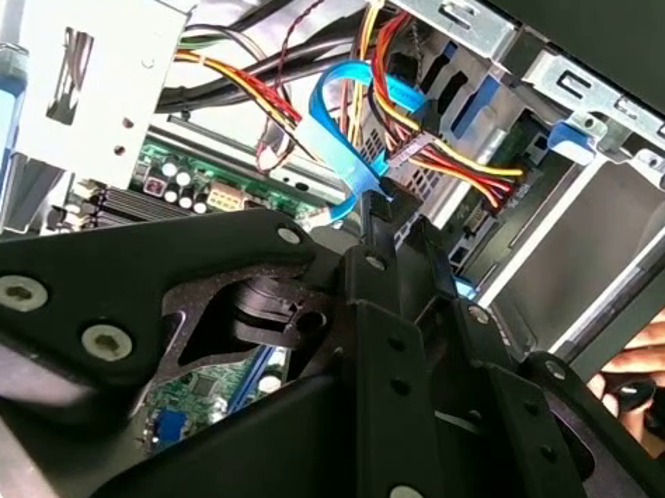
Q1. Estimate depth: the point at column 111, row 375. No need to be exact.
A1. ~7 centimetres

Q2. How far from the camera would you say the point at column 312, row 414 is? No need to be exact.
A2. ~8 centimetres

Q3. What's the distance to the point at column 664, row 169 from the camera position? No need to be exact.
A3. ~21 centimetres

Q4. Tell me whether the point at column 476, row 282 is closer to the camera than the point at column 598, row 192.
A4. yes

